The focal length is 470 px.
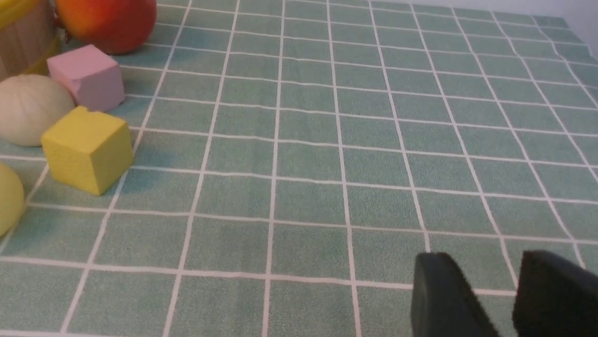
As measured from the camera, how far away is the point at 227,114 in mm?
384

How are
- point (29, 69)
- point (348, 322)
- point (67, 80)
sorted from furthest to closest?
point (29, 69), point (67, 80), point (348, 322)

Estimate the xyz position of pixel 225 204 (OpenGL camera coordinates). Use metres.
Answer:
(-0.049, -0.024, -0.312)

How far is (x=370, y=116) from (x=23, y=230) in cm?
26.7

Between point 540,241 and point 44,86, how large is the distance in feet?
1.14

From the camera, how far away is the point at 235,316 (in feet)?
0.83

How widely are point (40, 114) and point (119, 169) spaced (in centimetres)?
6.3

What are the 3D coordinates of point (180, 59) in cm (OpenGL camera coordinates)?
(-10.9, 10.0, -43.6)

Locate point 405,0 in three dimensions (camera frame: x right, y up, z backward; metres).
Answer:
(0.129, 0.202, -0.578)

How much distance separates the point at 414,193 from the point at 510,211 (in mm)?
68

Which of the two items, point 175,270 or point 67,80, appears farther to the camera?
point 67,80

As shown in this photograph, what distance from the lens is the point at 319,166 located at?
350 millimetres

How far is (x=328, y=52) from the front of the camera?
47.5 centimetres

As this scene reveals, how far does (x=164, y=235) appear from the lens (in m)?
0.29

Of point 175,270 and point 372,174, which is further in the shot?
point 372,174

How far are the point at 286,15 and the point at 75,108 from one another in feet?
0.93

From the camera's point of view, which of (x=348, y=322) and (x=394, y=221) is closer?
(x=348, y=322)

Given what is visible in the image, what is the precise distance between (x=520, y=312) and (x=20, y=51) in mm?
381

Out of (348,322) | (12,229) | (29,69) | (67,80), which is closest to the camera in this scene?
(348,322)

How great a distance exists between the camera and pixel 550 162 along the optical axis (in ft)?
1.25

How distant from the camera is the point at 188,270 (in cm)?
27.3

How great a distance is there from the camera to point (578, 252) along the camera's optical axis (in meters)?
0.31

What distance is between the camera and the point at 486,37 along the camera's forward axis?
1.756 ft
